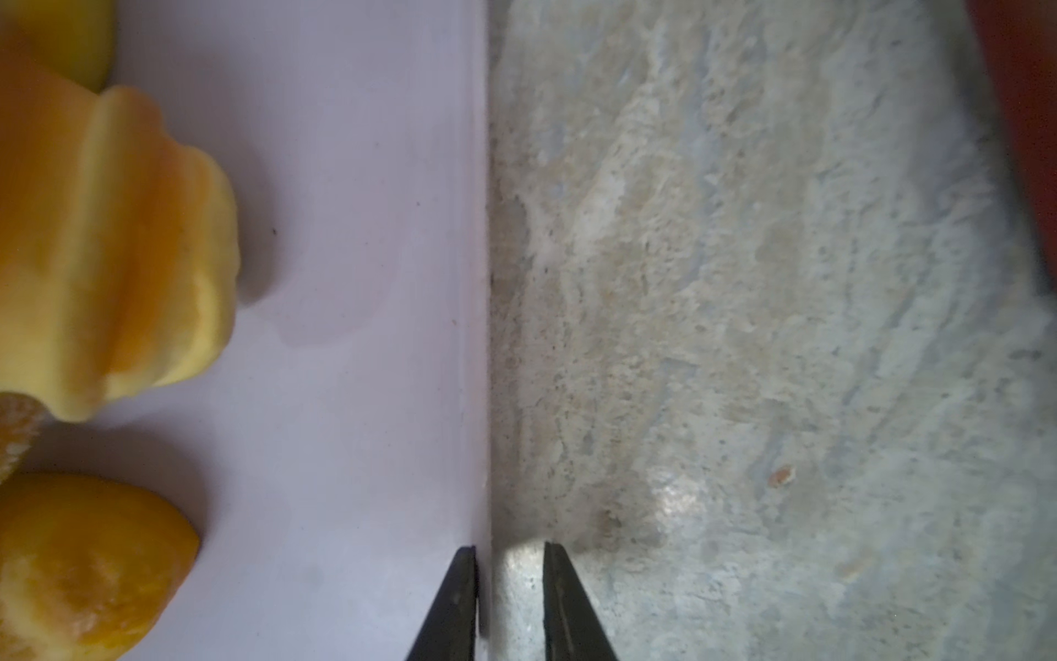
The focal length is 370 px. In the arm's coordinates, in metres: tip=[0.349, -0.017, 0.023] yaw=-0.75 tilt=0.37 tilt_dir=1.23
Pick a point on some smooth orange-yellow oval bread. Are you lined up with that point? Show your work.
Smooth orange-yellow oval bread: pixel (97, 545)
Where the gripper would land: (509, 547)
Error right in the image ≈ -0.097 m
Error up in the image ≈ 0.009 m
Image right, in the arm's axes = (cos(yaw), sin(yaw)) = (cos(-0.75), sin(-0.75)) = (0.732, -0.682)
Image up, in the arm's axes = (-sin(yaw), cos(yaw)) = (0.682, 0.732)
Move = error right × image right + error up × image up = -0.097 × (0.732, -0.682) + 0.009 × (0.682, 0.732) = (-0.065, 0.073) m
Target = tip + move = (0.349, -0.017) + (-0.065, 0.073) = (0.284, 0.056) m
Distance to move = √((-0.065)² + 0.073²) = 0.098 m
Lined up (within 0.02 m)? 0.098 ≥ 0.02, so no
